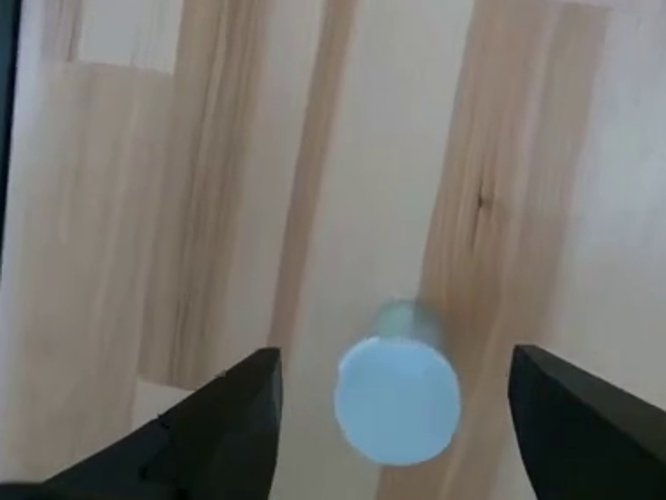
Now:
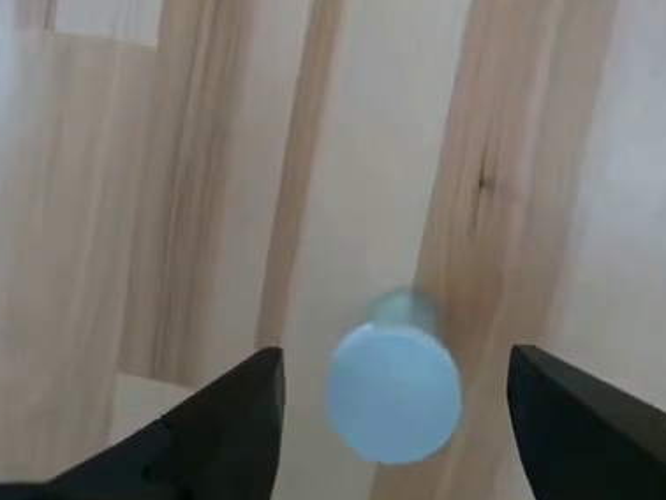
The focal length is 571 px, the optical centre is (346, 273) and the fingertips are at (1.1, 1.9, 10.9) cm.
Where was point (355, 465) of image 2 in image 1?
[360, 467]
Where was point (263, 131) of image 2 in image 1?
[274, 151]
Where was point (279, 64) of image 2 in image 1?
[290, 86]
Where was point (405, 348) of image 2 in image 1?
[407, 357]
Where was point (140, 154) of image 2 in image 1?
[158, 173]
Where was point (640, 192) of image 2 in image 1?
[631, 206]
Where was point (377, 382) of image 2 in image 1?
[382, 390]
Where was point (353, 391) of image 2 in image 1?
[359, 397]
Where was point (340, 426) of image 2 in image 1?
[347, 430]
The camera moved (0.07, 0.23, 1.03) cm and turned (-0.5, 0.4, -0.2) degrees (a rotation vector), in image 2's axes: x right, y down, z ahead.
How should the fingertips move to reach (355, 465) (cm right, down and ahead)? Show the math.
In image 1: (360, 467)
Lens distortion: small
Without the rotation = (360, 467) rotated by (0.5, -0.4, 0.2) degrees = (355, 461)
Parallax in y = 461 - 465 = -4 px, too small to triangulate
Depth by eye ~ 17.4 cm
Right of the camera = (x - centre x) * depth / focal length = (355 - 346) * 17.4 / 571 = 0.3 cm
Down from the camera = (y - centre y) * depth / focal length = (465 - 273) * 17.4 / 571 = 5.9 cm
Offset = (right, down, depth) - fingertips = (0.3, 5.9, 17.4) - (1.1, 1.9, 10.9) = (-0.8, 4.0, 6.5) cm
Would closing now pinch that exact spot? no
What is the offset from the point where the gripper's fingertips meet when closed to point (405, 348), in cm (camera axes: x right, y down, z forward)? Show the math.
In image 1: (407, 357)
Lens distortion: small
Without the rotation = (407, 357) rotated by (0.5, -0.4, 0.2) degrees = (403, 352)
Parallax in y = 352 - 348 = 4 px, too small to triangulate
Depth by eye ~ 10.7 cm
Right of the camera = (x - centre x) * depth / focal length = (405 - 346) * 10.7 / 571 = 1.1 cm
Down from the camera = (y - centre y) * depth / focal length = (348 - 273) * 10.7 / 571 = 1.4 cm
Offset = (right, down, depth) - fingertips = (1.1, 1.4, 10.7) - (1.1, 1.9, 10.9) = (0.0, -0.5, -0.2) cm
Would closing now pinch that exact spot? yes
